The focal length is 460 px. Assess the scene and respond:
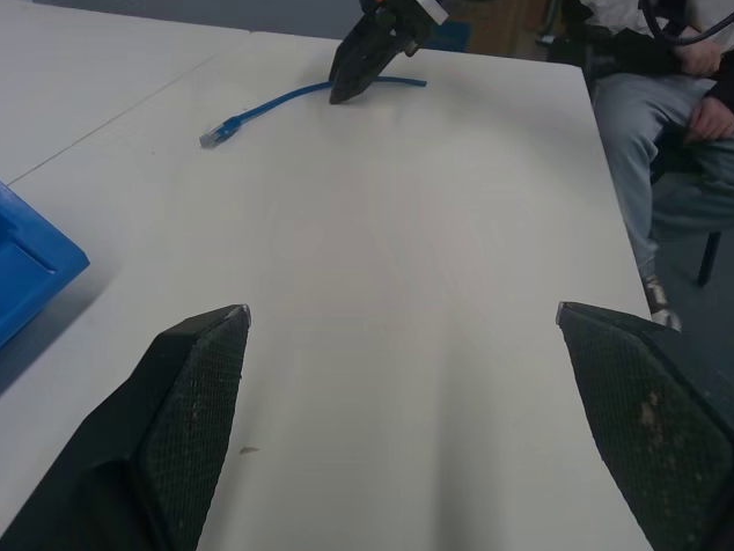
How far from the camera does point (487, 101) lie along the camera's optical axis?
40.8cm

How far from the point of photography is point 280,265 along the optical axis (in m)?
0.240

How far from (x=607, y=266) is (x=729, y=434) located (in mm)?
211

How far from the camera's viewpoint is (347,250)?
25.1cm

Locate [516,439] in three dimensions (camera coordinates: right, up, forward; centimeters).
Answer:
(5.6, -6.2, 17.1)

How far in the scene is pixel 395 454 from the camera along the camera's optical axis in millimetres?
167

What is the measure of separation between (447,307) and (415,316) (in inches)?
0.68

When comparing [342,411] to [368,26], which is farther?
[368,26]

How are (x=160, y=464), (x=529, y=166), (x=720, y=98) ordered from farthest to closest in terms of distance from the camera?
(x=720, y=98) → (x=529, y=166) → (x=160, y=464)

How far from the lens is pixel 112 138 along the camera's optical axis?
339 millimetres

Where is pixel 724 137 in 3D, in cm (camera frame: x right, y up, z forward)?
(72.3, 28.1, 91.0)

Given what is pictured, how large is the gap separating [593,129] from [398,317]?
27.3cm

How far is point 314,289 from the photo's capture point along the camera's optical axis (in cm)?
22.8

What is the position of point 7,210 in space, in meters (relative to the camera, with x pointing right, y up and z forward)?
(-0.147, 0.027, 0.184)

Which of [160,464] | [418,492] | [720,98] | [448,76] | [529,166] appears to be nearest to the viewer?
[160,464]

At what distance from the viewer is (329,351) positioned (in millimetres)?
200

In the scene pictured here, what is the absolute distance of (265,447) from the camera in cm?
16.6

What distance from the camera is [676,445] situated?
6.4 centimetres

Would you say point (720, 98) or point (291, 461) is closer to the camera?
point (291, 461)

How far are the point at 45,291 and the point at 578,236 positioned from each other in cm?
27.1

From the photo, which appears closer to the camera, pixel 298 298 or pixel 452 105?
pixel 298 298
